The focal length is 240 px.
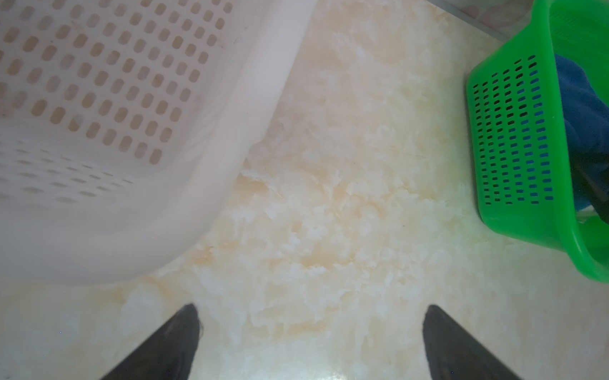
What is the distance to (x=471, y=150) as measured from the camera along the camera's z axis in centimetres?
29.6

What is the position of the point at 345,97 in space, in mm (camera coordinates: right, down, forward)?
(41, -86, 234)

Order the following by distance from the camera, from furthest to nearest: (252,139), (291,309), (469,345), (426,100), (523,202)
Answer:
(426,100) → (523,202) → (291,309) → (252,139) → (469,345)

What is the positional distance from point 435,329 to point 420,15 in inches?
12.87

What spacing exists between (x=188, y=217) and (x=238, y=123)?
0.037 metres

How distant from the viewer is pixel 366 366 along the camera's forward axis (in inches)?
8.75

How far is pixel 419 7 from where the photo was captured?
0.282 meters

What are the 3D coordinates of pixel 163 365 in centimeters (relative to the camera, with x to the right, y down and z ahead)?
(-4.3, 5.0, 7.6)

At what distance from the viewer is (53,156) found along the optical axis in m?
0.149

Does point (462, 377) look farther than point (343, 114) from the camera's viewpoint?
No

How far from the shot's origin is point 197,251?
17.9 centimetres

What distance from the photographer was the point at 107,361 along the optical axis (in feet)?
0.513

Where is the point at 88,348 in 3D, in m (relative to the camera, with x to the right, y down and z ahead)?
(-0.134, 0.091, 0.153)

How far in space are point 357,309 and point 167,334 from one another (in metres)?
0.180

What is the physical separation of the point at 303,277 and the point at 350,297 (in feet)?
0.166

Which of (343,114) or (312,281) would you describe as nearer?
(312,281)

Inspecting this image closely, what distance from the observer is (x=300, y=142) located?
214 mm

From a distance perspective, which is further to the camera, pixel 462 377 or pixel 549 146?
pixel 549 146

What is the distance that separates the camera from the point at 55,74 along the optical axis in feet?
0.493

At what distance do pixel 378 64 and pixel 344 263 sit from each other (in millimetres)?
196

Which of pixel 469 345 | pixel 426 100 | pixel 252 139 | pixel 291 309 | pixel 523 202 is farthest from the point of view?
pixel 426 100

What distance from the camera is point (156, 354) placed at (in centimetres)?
7.2

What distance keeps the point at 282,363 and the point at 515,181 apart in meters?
0.268
